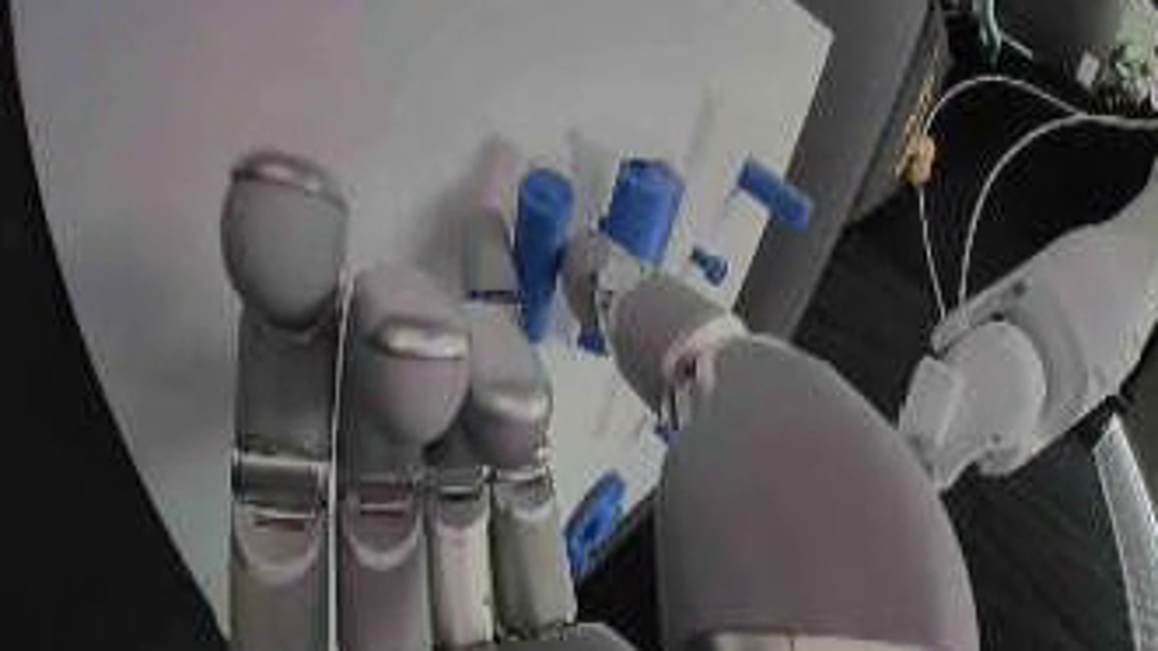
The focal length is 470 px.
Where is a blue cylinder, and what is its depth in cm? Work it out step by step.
Location: (645, 201)
Endpoints: (610, 199), (674, 219)
Size in pixels = sqrt((674 - 610)^2 + (219 - 199)^2) = 67 px
Real size: about 2.3 cm
Distance = focal length * real size / size in pixels = 470 * 2.3 / 67 = 16.1 cm
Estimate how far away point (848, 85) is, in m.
0.353
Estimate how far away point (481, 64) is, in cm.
11.8
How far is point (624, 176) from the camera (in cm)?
15.2
